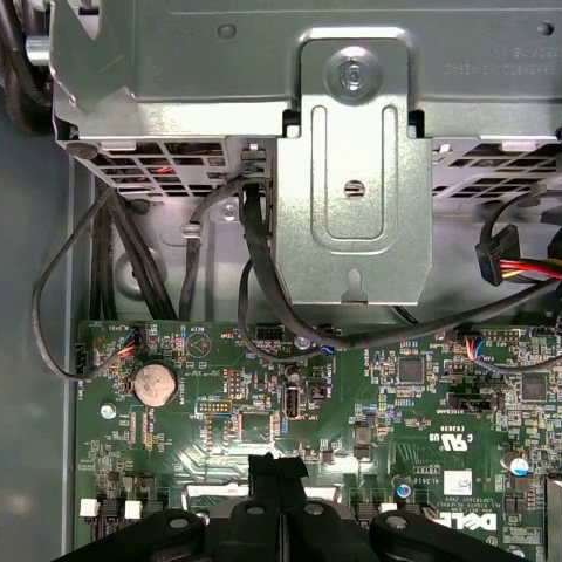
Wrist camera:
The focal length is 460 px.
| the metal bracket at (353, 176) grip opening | 4.7 centimeters |
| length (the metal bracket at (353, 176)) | 8.1 centimeters |
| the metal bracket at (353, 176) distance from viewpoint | 14.3 centimeters |
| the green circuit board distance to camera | 22.0 centimeters |
